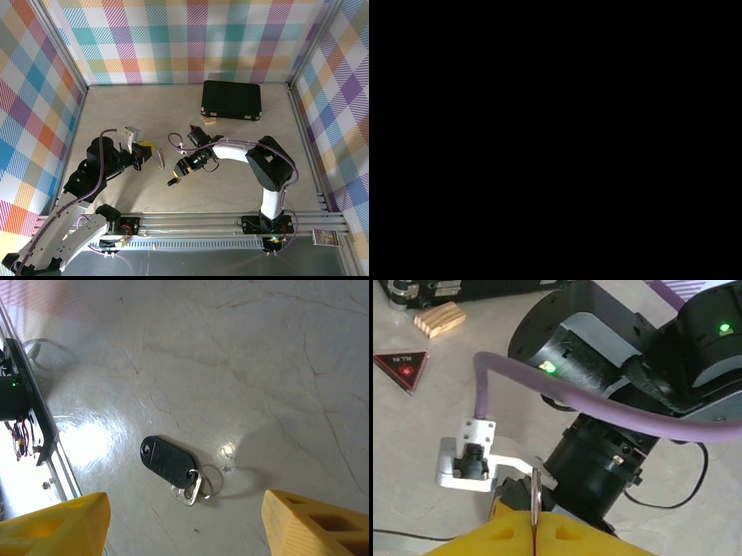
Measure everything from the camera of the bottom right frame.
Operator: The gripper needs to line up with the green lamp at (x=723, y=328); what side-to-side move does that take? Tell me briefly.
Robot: Best guess: 11 centimeters to the right.
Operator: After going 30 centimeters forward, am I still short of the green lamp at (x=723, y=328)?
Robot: No.
